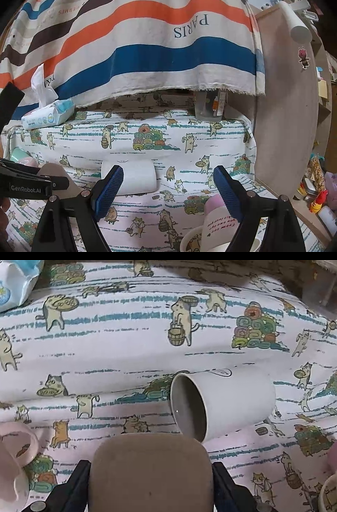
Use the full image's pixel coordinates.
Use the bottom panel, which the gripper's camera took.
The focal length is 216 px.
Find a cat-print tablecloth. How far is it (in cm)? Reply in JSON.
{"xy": [115, 343], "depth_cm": 21.4}
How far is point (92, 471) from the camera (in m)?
0.10
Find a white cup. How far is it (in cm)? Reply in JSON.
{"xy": [224, 405], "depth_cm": 20.2}
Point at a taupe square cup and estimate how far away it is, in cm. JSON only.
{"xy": [150, 492], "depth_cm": 9.3}
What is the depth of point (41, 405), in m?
0.28
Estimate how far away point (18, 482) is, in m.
0.18
